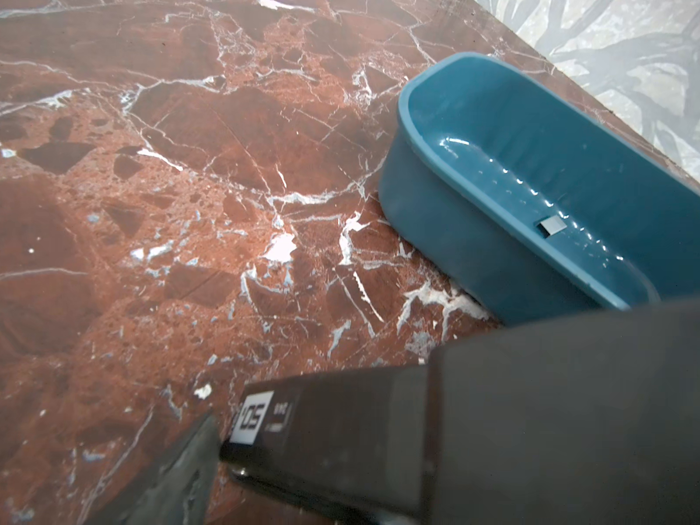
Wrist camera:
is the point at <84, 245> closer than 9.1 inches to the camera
yes
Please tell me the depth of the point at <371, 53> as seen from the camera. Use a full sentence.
The point at <371, 53> sits 12.8 inches from the camera.
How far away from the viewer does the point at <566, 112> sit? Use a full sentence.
The point at <566, 112> lies at roughly 8.9 inches from the camera.
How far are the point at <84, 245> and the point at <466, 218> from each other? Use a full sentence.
The distance separating the point at <84, 245> and the point at <466, 218> is roughly 7.4 inches.
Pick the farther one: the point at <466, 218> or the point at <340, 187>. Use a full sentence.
Between the point at <466, 218> and the point at <340, 187>, the greater distance from the camera belongs to the point at <340, 187>.
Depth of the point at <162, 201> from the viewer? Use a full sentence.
The range from the camera to the point at <162, 201> is 6.4 inches.
